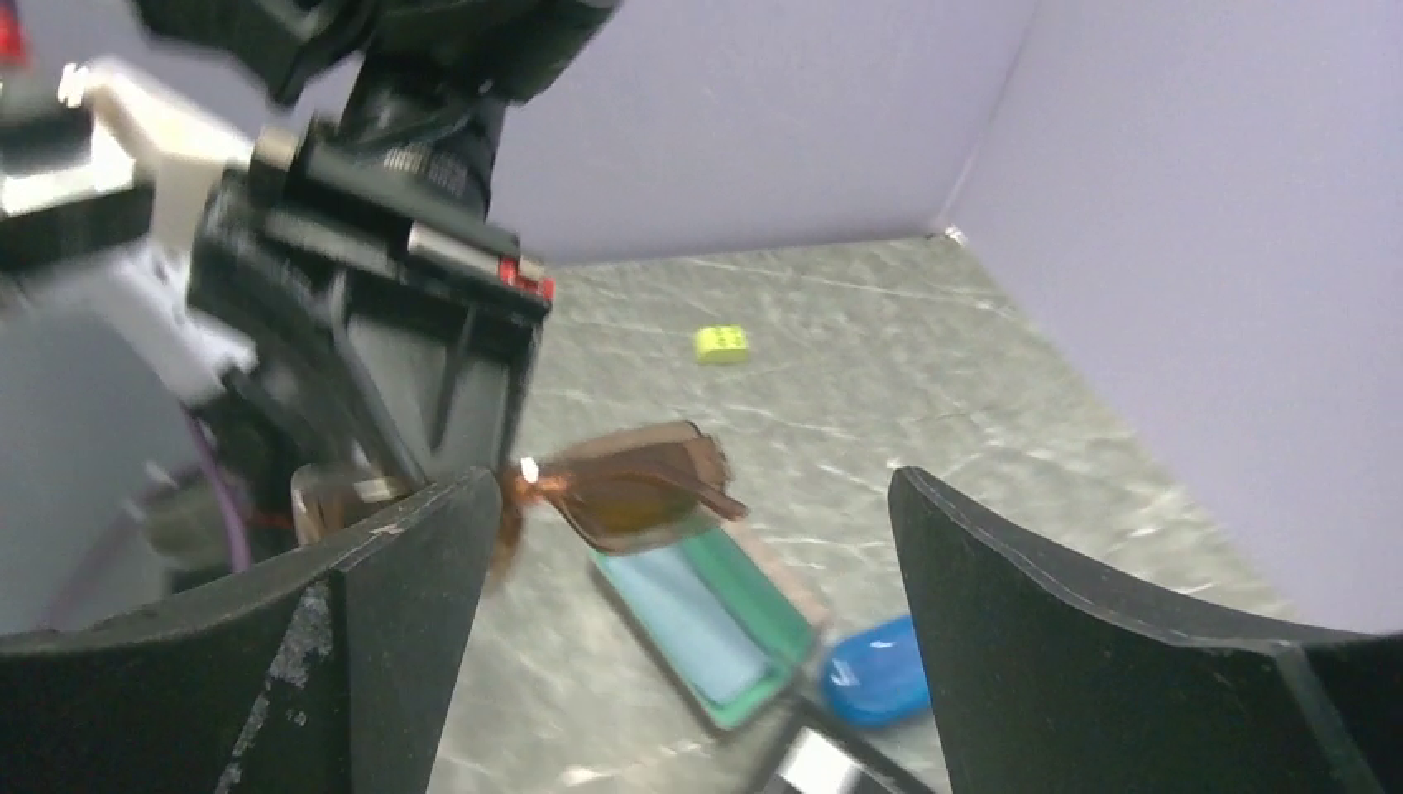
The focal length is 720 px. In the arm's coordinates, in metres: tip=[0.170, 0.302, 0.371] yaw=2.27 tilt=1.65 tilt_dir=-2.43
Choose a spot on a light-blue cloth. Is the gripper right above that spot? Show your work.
Light-blue cloth: pixel (713, 654)
Where the gripper would land: below the image
Error right in the image ~ 0.062 m
Error up in the image ~ 0.132 m
Image right, in the arm's axes = (cos(yaw), sin(yaw)) = (cos(2.27), sin(2.27)) = (-0.644, 0.765)
Image up, in the arm's axes = (-sin(yaw), cos(yaw)) = (-0.765, -0.644)
Move = error right * image right + error up * image up = 0.062 * (-0.644, 0.765) + 0.132 * (-0.765, -0.644) = (-0.141, -0.038) m
Target = tip + move = (0.170, 0.302) + (-0.141, -0.038) = (0.029, 0.264) m
Distance to move = sqrt((-0.141)**2 + (-0.038)**2) = 0.146 m
Lined up (within 0.02 m)? 0.146 >= 0.02, so no
